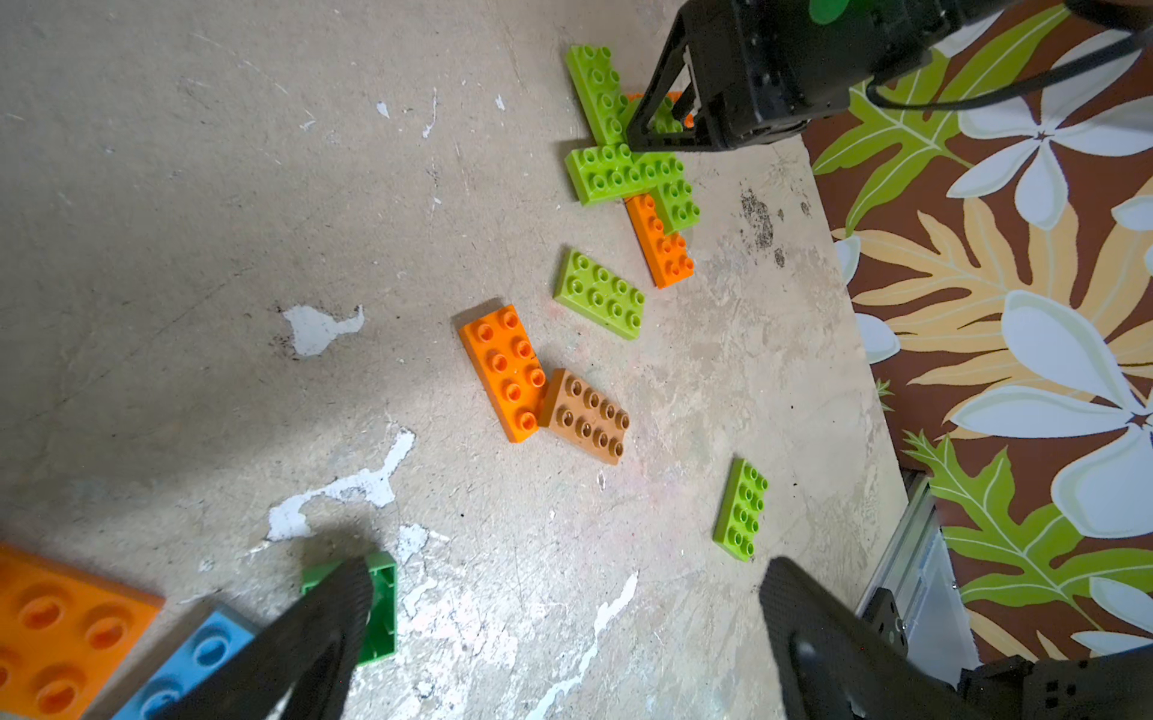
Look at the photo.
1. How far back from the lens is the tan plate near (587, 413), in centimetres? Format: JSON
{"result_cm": 22.6}
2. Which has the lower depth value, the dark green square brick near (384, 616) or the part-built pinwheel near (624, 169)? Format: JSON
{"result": "dark green square brick"}
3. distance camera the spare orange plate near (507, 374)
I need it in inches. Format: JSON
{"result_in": 8.3}
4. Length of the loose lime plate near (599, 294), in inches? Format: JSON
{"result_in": 2.4}
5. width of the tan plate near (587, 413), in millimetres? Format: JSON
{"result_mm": 32}
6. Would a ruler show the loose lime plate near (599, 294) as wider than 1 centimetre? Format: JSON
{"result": true}
